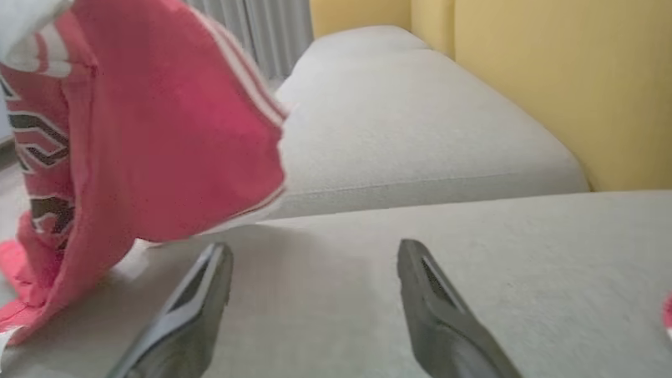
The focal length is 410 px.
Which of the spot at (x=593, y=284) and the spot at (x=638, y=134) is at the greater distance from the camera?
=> the spot at (x=638, y=134)
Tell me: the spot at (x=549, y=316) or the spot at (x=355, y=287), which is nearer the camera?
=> the spot at (x=549, y=316)
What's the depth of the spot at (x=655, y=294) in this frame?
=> 24.7 centimeters
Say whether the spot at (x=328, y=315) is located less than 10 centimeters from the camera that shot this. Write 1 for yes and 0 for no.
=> 0
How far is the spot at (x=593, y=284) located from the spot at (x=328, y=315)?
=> 16.7 centimeters
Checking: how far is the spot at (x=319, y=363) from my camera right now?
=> 21.9 centimeters
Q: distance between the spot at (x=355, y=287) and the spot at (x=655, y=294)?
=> 17.9 centimeters
